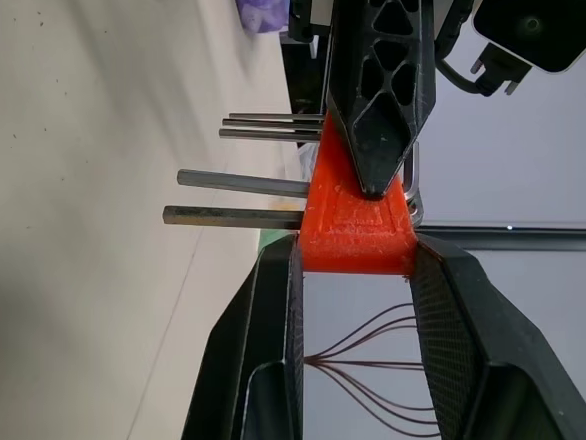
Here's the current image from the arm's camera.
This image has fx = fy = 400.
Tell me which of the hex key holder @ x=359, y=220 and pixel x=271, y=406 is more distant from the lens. The hex key holder @ x=359, y=220.
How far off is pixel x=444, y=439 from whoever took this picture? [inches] 2.8 in.
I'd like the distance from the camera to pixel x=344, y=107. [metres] 0.100 m.
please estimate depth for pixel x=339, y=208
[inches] 3.8 in.
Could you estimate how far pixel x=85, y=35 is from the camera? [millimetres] 177 mm.
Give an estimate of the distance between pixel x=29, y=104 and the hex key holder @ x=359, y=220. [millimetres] 134 mm.
